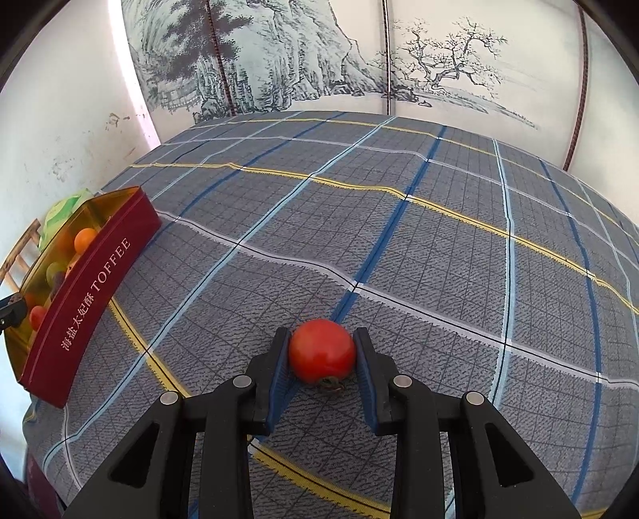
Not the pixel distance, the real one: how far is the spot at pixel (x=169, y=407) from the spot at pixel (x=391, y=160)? ~303 mm
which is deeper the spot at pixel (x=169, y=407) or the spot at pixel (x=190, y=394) the spot at pixel (x=190, y=394)
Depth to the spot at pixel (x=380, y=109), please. ~518 mm
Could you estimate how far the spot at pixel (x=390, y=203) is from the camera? ~206 mm
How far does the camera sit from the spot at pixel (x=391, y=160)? ~266 mm
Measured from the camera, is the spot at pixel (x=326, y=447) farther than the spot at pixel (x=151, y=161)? nope
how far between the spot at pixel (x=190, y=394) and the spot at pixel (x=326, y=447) ~79 mm
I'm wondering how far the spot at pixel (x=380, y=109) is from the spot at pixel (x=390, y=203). ~479 mm
